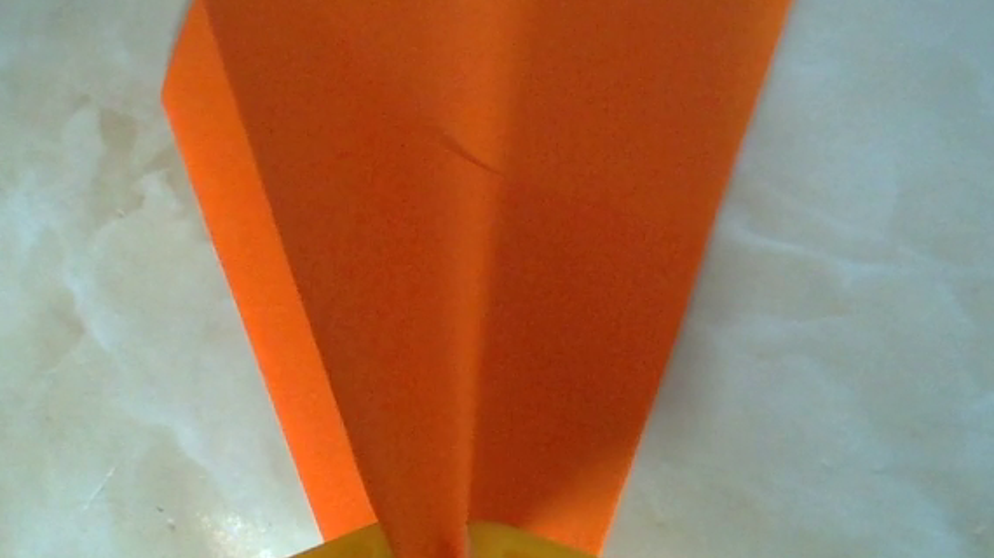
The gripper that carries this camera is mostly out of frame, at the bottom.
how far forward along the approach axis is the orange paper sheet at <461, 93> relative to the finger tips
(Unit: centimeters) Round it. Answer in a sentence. Counting only the direction the gripper points, the orange paper sheet at <461, 93> is ahead of the jaw tips by 4 centimeters.
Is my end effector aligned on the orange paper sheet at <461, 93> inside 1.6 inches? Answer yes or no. no
